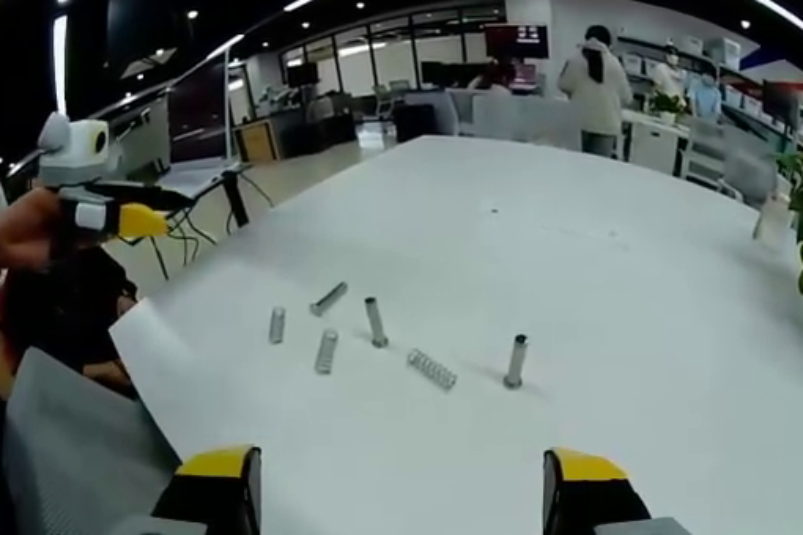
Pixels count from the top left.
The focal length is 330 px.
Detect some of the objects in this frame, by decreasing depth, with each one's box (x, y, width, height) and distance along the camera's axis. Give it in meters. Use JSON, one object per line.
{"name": "gray office chair", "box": [373, 85, 21, 35], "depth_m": 4.529}
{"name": "black monitor", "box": [420, 61, 30, 27], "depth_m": 4.158}
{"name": "black monitor", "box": [287, 63, 33, 25], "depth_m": 4.094}
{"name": "black monitor", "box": [485, 24, 65, 36], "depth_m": 2.337}
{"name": "gray office chair", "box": [474, 91, 50, 51], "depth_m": 1.125}
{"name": "gray office chair", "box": [520, 96, 61, 55], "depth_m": 1.073}
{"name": "metal spring", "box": [269, 307, 16, 38], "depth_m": 0.402}
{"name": "metal bolt", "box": [365, 297, 24, 51], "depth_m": 0.340}
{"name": "metal spring", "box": [315, 329, 24, 45], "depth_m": 0.337}
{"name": "metal spring", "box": [408, 349, 49, 41], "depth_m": 0.297}
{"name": "metal bolt", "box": [504, 334, 23, 56], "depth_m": 0.281}

